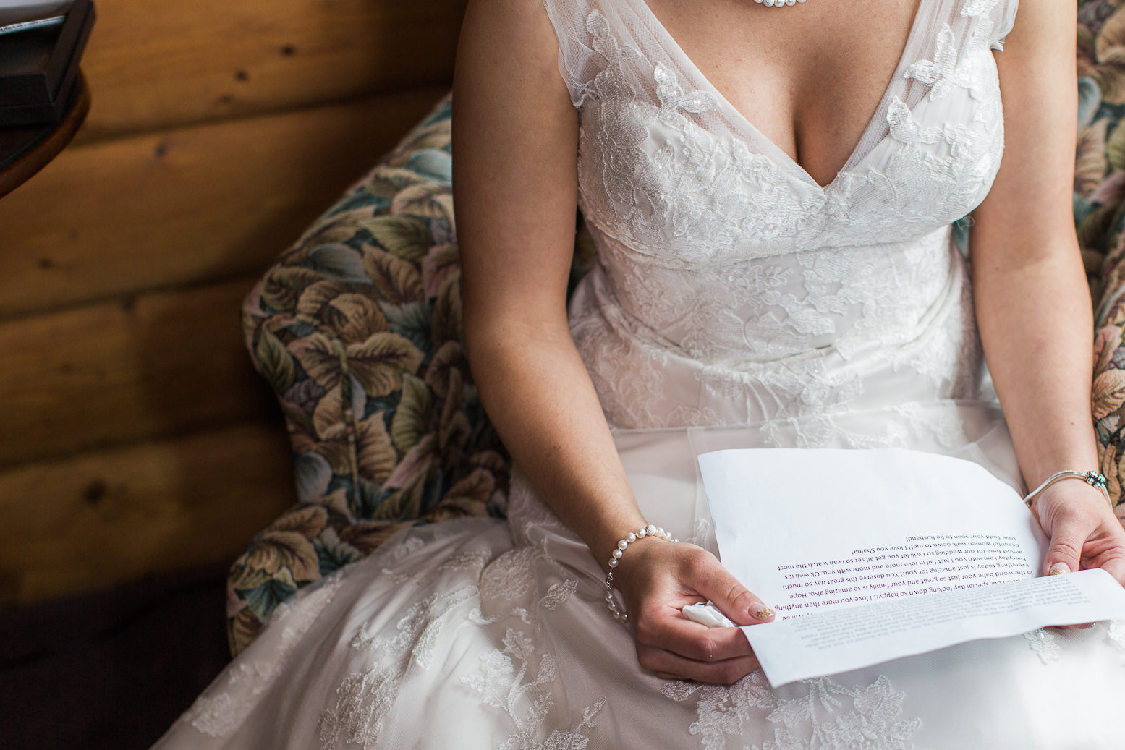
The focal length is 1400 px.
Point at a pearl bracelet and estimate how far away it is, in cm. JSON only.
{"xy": [618, 555], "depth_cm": 89.2}
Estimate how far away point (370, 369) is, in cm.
113.5
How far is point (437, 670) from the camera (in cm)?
89.3
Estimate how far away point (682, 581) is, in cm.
84.7
